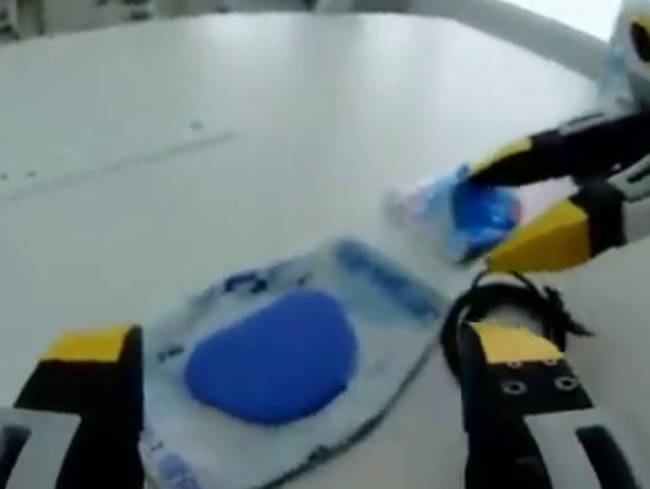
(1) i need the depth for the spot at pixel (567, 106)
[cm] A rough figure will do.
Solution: 85 cm, roughly.
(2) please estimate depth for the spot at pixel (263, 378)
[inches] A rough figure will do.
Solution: Approximately 8 in.
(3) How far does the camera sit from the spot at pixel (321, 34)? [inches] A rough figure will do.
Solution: About 35 in from the camera.
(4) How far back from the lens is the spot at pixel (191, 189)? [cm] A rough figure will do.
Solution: The camera is 34 cm from the spot at pixel (191, 189).
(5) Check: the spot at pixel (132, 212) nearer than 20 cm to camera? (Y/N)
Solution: N
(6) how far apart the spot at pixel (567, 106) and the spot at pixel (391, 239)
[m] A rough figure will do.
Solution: About 0.84 m apart.
